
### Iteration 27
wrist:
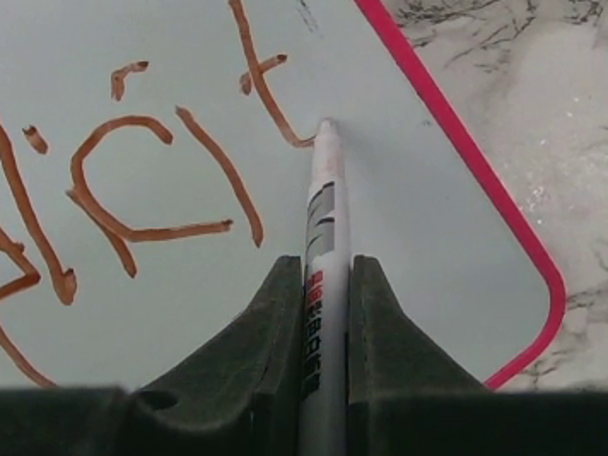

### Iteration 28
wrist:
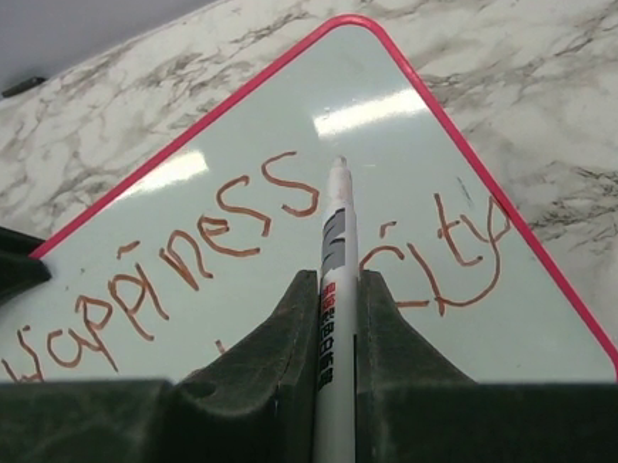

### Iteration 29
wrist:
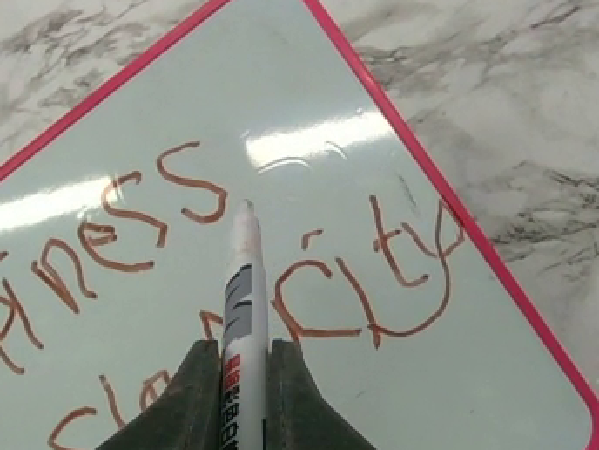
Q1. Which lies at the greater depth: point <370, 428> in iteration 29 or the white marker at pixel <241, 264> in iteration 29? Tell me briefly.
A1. I think point <370, 428> in iteration 29.

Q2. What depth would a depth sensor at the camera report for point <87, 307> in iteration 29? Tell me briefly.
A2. Maybe 33.5 cm.

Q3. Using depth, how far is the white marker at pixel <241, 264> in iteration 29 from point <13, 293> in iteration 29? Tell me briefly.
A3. Estimated: 21.9 cm.

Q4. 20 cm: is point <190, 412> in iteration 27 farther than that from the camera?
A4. no

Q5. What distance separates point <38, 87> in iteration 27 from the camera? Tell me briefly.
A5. The camera is 17.5 cm from point <38, 87> in iteration 27.

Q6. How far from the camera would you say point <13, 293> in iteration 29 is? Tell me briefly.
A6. Point <13, 293> in iteration 29 sits about 33.8 cm away.

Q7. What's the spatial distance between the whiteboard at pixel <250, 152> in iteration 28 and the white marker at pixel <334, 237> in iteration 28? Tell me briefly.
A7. Best guess: 19.7 cm.

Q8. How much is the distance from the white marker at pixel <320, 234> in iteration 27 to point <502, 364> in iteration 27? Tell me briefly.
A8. My estimate is 11.8 cm.

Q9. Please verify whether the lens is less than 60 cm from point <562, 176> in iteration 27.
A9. yes

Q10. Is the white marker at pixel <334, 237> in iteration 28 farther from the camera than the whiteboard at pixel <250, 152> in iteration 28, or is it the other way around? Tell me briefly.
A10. I'd go with the whiteboard.

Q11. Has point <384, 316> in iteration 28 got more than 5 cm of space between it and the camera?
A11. yes

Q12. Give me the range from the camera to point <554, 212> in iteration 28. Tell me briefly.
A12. 38.8 cm, roughly.

